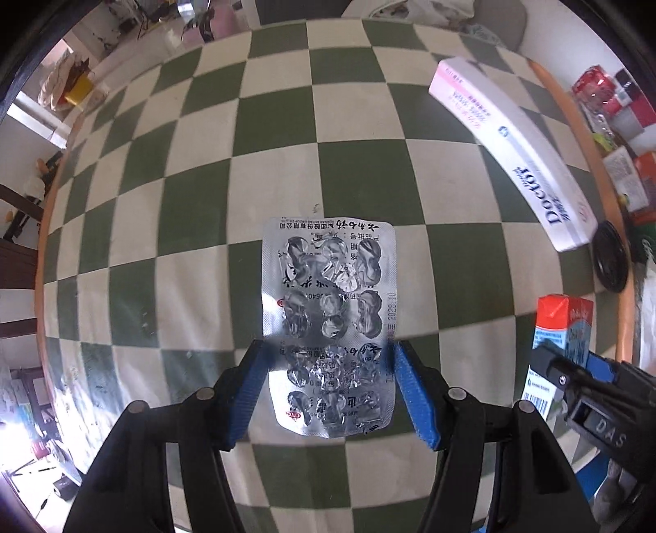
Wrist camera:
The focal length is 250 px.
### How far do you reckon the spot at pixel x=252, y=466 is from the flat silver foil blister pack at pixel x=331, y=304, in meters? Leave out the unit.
0.184

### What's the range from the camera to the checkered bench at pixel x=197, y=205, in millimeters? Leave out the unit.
205

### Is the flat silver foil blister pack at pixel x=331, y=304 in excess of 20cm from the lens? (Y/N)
N

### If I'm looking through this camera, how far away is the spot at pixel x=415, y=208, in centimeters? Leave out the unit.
19.6

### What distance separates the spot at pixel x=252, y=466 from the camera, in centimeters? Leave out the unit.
17.6

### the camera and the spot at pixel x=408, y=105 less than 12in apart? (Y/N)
Y

